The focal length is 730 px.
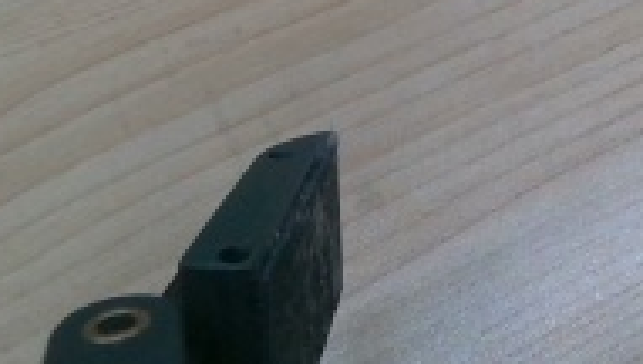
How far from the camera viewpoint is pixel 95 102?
16.8cm

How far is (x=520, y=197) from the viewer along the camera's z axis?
14.3 centimetres

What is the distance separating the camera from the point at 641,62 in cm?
15.3

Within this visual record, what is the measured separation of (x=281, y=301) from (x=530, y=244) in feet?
0.242

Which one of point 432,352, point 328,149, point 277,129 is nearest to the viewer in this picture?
point 328,149

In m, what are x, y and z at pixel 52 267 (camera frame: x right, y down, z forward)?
(-0.050, 0.016, 0.151)

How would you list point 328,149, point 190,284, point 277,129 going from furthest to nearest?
1. point 277,129
2. point 328,149
3. point 190,284

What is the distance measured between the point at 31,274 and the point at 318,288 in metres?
0.078

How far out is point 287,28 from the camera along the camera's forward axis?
170mm

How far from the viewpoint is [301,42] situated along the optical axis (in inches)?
6.62

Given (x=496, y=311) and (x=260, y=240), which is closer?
(x=260, y=240)

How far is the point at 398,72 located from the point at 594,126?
0.145ft

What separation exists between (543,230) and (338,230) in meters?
0.047

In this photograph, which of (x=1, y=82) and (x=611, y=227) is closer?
(x=611, y=227)

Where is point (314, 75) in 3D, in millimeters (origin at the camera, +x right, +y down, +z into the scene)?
(-1, -23, 163)

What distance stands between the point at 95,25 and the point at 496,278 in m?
0.109

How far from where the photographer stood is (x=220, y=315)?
0.075 meters

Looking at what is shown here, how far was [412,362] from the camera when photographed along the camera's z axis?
5.18 inches

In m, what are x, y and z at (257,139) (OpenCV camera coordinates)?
(-0.013, -0.009, 0.158)

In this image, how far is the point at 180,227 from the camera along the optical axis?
0.151m

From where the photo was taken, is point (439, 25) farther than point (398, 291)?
Yes

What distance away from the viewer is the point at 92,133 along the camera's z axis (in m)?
0.164

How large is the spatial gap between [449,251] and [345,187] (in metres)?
0.025
